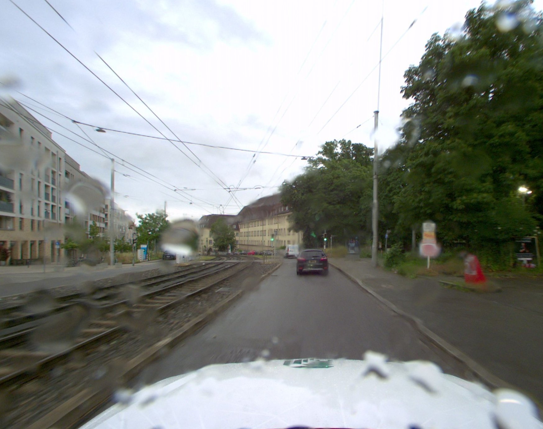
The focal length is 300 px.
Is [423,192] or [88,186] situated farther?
[88,186]

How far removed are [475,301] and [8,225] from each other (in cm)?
5090

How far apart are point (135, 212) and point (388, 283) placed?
50665 millimetres

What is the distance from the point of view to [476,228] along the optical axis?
12950 millimetres

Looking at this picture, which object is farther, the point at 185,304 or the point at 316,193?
the point at 316,193

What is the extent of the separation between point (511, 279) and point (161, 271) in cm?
1997

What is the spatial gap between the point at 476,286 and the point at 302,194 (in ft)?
160

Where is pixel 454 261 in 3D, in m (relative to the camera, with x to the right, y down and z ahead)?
(8.43, 2.11, 12.82)

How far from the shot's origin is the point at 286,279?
1341cm

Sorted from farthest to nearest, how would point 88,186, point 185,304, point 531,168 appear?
1. point 88,186
2. point 531,168
3. point 185,304

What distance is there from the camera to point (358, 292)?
9.50m

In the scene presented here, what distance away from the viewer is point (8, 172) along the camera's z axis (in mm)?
41978

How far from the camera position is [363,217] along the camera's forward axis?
4814cm

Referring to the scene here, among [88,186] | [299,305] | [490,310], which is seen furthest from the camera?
[88,186]

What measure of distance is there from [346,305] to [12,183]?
48.6 meters

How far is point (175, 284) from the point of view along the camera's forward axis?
12.5 m

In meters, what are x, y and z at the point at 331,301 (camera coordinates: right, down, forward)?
(1.71, 2.38, 8.07)

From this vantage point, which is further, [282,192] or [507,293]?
[282,192]

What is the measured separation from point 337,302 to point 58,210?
64.4m

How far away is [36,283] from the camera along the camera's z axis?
17.0m

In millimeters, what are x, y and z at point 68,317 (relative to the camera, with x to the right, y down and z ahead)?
(-4208, 2162, 6698)

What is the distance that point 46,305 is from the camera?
32.9 ft

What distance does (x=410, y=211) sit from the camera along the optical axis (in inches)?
616
